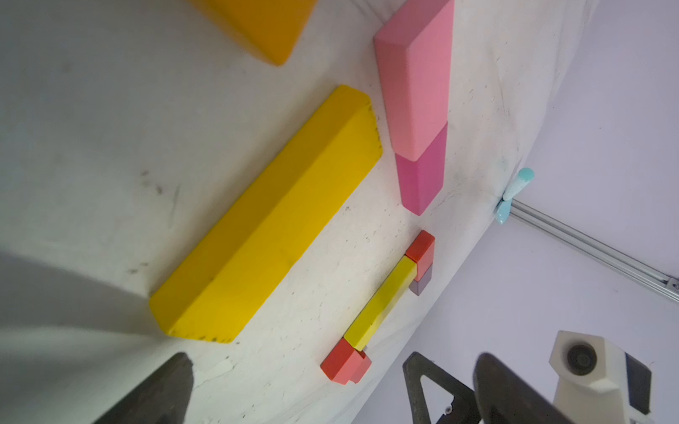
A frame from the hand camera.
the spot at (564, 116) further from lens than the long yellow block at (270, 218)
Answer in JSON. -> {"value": true}
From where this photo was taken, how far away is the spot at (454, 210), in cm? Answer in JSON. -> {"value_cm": 34.0}
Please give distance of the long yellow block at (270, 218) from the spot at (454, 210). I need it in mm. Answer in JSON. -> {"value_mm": 301}
